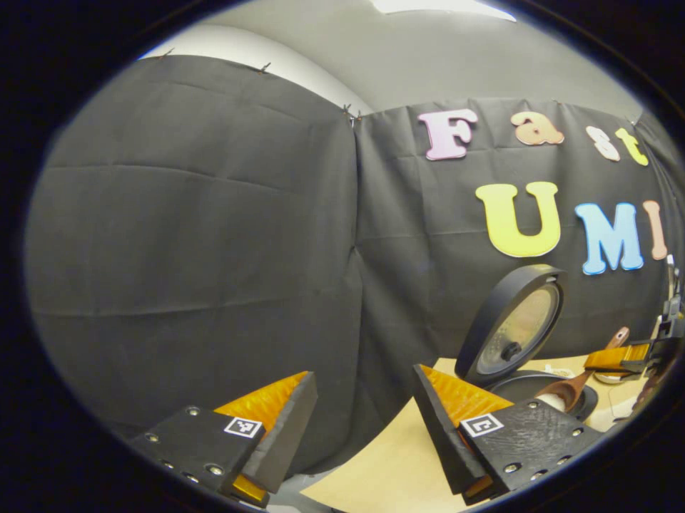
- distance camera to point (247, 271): 655 millimetres
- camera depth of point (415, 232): 958 millimetres
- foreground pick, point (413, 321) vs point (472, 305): point (472, 305)
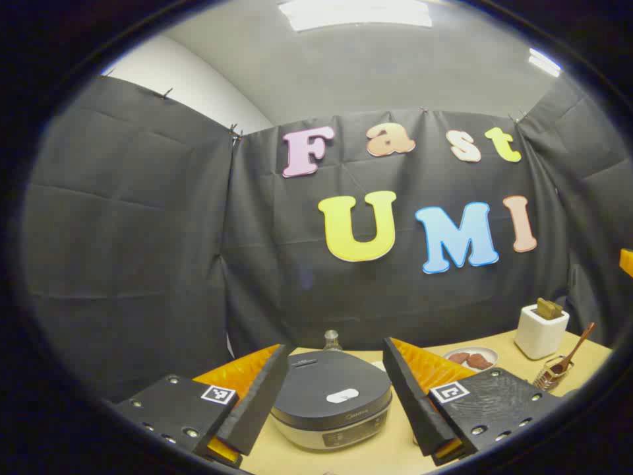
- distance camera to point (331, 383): 303 millimetres
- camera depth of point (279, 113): 2776 millimetres
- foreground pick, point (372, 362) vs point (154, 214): point (372, 362)
